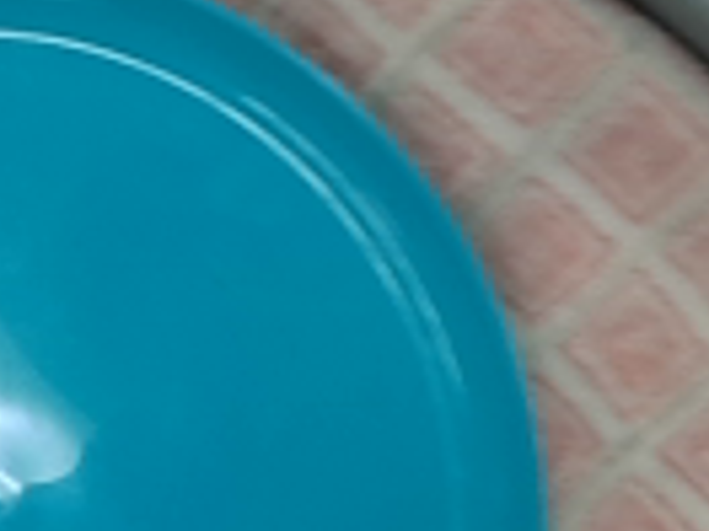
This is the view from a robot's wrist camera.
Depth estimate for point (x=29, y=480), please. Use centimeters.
around 26.0 centimeters
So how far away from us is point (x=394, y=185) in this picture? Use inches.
around 9.8 inches
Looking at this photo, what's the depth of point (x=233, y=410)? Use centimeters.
around 25.7 centimeters
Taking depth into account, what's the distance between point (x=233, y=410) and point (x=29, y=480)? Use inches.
around 1.4 inches
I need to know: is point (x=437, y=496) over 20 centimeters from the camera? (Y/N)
Y
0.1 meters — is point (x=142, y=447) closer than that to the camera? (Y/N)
N
